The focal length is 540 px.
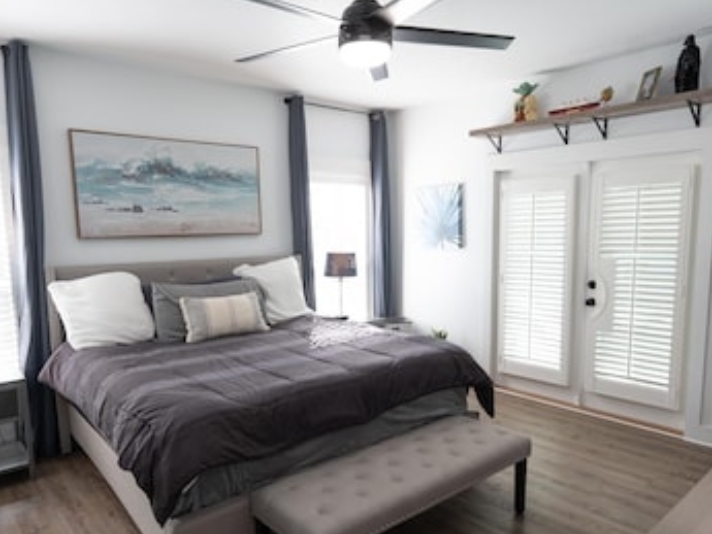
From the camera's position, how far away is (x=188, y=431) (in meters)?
2.03

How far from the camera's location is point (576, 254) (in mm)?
4266

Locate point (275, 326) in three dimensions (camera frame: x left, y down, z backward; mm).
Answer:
(602, 454, -3935)

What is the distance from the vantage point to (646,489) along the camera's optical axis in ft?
9.81

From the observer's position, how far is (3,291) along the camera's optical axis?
341 cm

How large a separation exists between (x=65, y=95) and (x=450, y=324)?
369 cm

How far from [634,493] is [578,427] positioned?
3.17 ft

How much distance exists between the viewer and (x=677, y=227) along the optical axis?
3.74 metres

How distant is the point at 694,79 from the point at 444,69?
63.4 inches

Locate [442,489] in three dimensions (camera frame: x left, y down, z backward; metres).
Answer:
(-0.37, 0.96, -2.26)

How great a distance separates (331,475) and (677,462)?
2.38m

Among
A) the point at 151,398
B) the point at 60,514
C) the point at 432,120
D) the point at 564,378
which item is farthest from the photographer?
the point at 432,120

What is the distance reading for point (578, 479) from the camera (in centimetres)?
311

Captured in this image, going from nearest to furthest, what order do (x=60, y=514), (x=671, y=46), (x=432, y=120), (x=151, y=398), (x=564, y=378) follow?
1. (x=151, y=398)
2. (x=60, y=514)
3. (x=671, y=46)
4. (x=564, y=378)
5. (x=432, y=120)

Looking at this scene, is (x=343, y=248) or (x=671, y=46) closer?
(x=671, y=46)

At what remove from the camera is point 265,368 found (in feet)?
9.05

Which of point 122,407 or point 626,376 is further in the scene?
point 626,376

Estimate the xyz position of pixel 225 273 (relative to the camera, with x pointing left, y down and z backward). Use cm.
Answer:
(105, 6, -429)

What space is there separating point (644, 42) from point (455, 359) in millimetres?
2454

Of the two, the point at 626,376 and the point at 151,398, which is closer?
the point at 151,398

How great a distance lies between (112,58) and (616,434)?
172 inches

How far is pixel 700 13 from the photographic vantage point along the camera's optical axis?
3.20 metres

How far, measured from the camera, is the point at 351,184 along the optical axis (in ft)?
17.8
